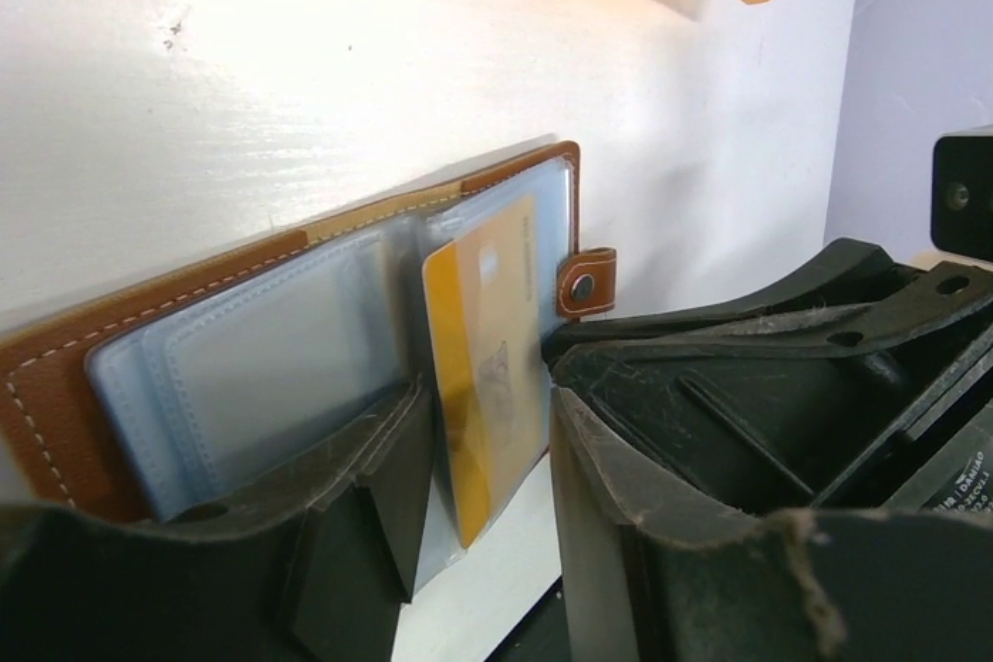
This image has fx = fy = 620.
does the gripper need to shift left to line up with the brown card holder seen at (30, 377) yes
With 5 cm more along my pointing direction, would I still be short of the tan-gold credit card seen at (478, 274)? no
